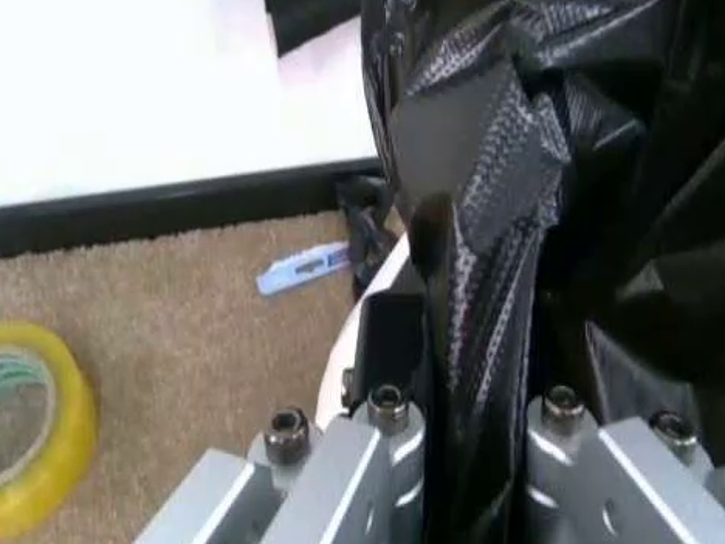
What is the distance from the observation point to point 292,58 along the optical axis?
17.02 inches

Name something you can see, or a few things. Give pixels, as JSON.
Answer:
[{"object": "garbage bag", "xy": [496, 217]}]

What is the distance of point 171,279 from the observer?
51.0cm

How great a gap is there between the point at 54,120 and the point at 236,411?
231 mm

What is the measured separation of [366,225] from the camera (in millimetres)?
545

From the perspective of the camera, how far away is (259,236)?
542 mm

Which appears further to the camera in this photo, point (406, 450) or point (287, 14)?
point (287, 14)

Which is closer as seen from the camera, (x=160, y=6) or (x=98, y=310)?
(x=160, y=6)

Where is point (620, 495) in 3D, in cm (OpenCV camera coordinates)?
(3.9, 2.6, 7.3)

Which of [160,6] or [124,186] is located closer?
[160,6]

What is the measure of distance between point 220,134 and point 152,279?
0.133 metres

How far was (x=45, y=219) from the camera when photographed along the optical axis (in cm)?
47.9

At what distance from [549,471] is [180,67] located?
0.397 m

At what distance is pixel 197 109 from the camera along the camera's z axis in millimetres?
443

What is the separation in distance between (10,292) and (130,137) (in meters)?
0.166

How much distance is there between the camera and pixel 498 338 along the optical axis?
9.6 centimetres

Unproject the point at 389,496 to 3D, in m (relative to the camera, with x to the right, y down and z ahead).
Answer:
(0.005, 0.029, 0.086)

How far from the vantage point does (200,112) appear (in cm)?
44.6
